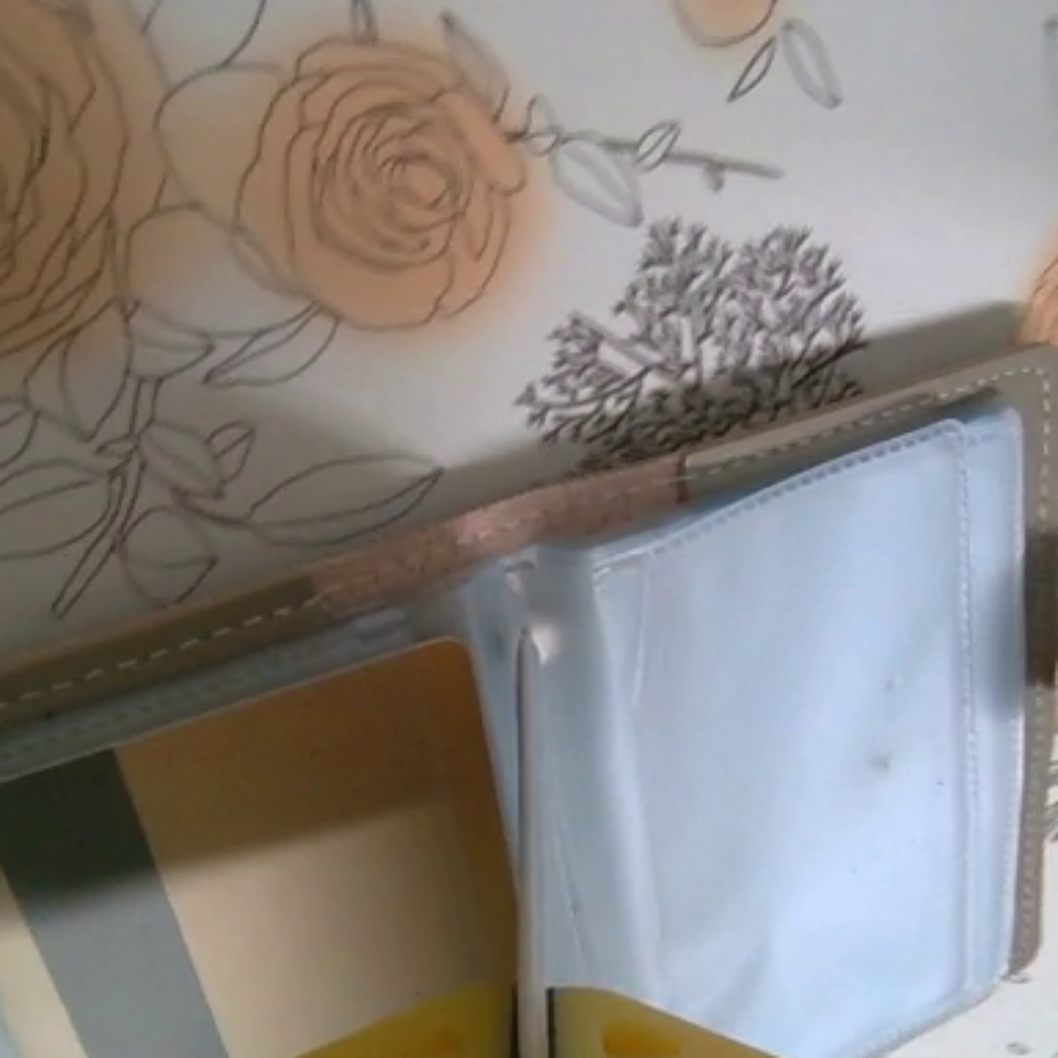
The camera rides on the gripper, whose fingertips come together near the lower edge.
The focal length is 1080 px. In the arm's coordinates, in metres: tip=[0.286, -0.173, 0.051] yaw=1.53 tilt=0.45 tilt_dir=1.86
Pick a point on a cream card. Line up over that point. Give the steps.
Cream card: at (298, 849)
Spot straight below the gripper: (417, 874)
Error right in the picture: about -0.012 m
Error up in the picture: about 0.006 m
Picture right, in the arm's axes = (cos(yaw), sin(yaw)) = (cos(1.53), sin(1.53)) = (0.041, 0.999)
Picture up, in the arm's axes = (-sin(yaw), cos(yaw)) = (-0.999, 0.041)
Move = error right * picture right + error up * picture up = -0.012 * (0.041, 0.999) + 0.006 * (-0.999, 0.041) = (-0.006, -0.012) m
Target = tip + move = (0.286, -0.173) + (-0.006, -0.012) = (0.280, -0.185) m
Distance to move = sqrt((-0.006)^2 + (-0.012)^2) = 0.013 m
Lined up before the move (within 0.02 m)? 0.013 < 0.02, so yes
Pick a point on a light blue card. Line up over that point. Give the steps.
Light blue card: at (808, 767)
Spot straight below the gripper: (417, 874)
Error right in the picture: about 0.051 m
Error up in the picture: about 0.005 m
Picture right, in the arm's axes = (cos(yaw), sin(yaw)) = (cos(1.53), sin(1.53)) = (0.041, 0.999)
Picture up, in the arm's axes = (-sin(yaw), cos(yaw)) = (-0.999, 0.041)
Move = error right * picture right + error up * picture up = 0.051 * (0.041, 0.999) + 0.005 * (-0.999, 0.041) = (-0.003, 0.051) m
Target = tip + move = (0.286, -0.173) + (-0.003, 0.051) = (0.283, -0.122) m
Distance to move = sqrt((-0.003)^2 + 0.051^2) = 0.051 m
Lined up before the move (within 0.02 m)? 0.051 >= 0.02, so no
